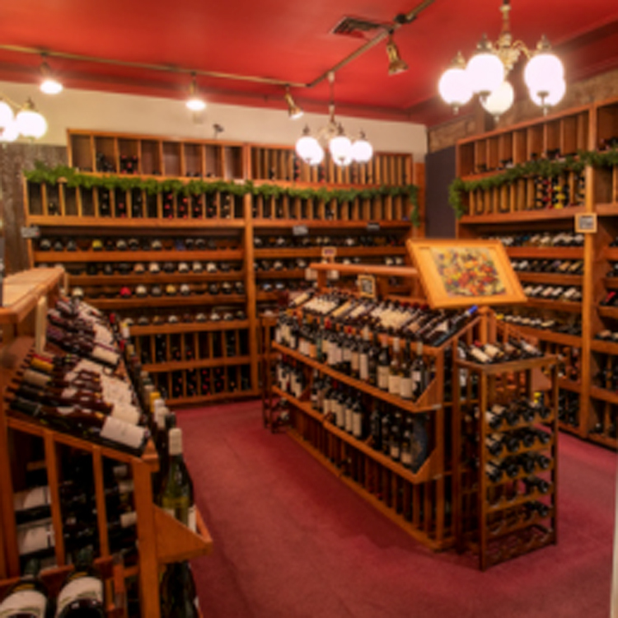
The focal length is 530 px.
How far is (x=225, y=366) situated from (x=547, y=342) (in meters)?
3.54

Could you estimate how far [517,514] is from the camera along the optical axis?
323cm

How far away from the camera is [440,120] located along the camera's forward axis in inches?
289

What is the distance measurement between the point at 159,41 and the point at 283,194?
2.21m

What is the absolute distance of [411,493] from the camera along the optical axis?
11.3 ft

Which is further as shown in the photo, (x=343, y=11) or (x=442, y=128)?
(x=442, y=128)

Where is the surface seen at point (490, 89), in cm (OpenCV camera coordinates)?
(92, -111, 269)

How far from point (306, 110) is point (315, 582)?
577cm

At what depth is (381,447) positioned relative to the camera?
340 cm

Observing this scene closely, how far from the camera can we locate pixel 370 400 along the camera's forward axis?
3664 mm

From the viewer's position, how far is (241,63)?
208 inches

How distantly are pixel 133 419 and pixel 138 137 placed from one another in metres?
4.84

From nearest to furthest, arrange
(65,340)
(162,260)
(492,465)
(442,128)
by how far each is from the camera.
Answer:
(65,340)
(492,465)
(162,260)
(442,128)

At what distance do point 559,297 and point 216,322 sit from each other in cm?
363

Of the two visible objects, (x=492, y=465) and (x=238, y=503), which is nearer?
(x=492, y=465)

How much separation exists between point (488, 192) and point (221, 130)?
3.14 meters

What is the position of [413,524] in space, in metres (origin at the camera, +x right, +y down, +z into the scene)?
(0.64, 1.32, 3.26)

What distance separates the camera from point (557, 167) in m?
4.83

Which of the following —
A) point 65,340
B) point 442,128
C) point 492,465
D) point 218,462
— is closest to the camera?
point 65,340

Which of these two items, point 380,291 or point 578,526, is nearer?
point 578,526

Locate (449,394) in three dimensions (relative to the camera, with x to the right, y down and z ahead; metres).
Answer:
(0.81, 0.49, 3.06)

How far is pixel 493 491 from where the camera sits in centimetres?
342

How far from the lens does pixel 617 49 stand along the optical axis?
4809mm
